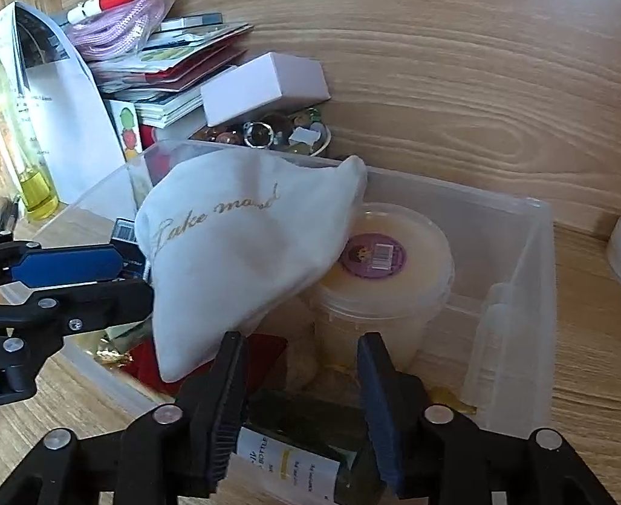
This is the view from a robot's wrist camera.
I'm trying to tell which is farther from the camera, point x=405, y=254 or point x=201, y=32.
1: point x=405, y=254 2: point x=201, y=32
Answer:
2
I'm trying to tell which is farther from the camera, point x=46, y=428 or point x=366, y=439.
1: point x=46, y=428 2: point x=366, y=439
Answer:
1
I'm trying to tell which is farther from the camera, point x=38, y=185 or point x=547, y=6.
1: point x=38, y=185 2: point x=547, y=6
Answer:
1
What depth would a depth sensor at the camera report for point x=270, y=196?
1: 2.5 in 2: 5.9 in 3: 1.6 in 4: 3.8 in
Answer:
2
Please compute the straight-line distance between point x=405, y=254 and point x=46, y=428.
1: 4.0 in 2: 8.6 in
Answer:
2
